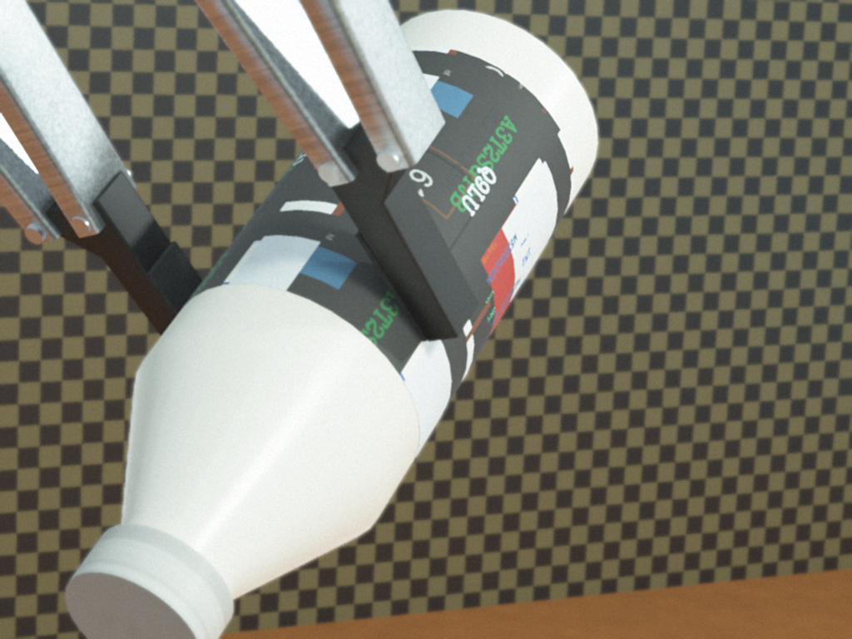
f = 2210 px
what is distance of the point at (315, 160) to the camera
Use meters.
0.43 m.
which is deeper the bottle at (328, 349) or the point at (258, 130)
The point at (258, 130).
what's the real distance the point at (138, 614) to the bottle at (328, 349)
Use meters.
0.06 m.
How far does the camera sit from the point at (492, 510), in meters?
3.62 m.
